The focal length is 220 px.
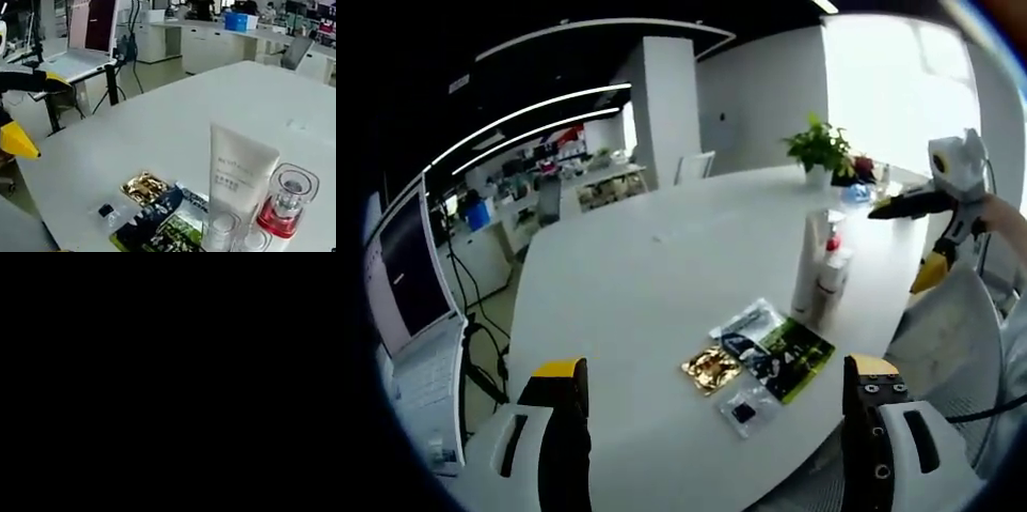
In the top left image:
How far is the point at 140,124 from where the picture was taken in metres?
0.555

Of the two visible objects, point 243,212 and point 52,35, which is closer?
point 243,212

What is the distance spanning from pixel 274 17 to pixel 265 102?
546.6cm

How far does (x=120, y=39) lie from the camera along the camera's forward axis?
399.4cm

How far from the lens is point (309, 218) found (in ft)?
0.905

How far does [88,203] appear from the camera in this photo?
33.9cm

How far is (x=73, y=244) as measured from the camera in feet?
0.891

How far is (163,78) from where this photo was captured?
10.189ft

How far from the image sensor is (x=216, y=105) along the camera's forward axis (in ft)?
2.097

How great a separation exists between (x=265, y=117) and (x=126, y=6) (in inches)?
162.42

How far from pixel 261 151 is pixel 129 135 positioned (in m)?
0.399

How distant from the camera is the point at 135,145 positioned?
0.477 metres

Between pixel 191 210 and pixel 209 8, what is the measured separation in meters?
5.093

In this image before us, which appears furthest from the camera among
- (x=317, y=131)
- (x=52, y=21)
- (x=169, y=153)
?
(x=52, y=21)

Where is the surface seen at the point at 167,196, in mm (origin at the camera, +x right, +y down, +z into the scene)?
(-3, 113, 345)

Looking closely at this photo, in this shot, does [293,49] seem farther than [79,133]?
Yes

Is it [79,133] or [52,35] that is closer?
[79,133]

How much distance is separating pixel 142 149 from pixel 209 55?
8.880 feet

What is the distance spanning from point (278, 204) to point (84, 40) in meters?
0.757

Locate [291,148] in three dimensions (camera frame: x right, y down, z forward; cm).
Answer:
(27.5, 4.5, 44.3)

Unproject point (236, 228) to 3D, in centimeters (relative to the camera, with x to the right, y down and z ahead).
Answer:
(5.4, 8.3, 16.0)

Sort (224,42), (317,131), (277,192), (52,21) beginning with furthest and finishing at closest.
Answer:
(52,21)
(224,42)
(317,131)
(277,192)

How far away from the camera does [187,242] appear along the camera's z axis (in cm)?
26.7
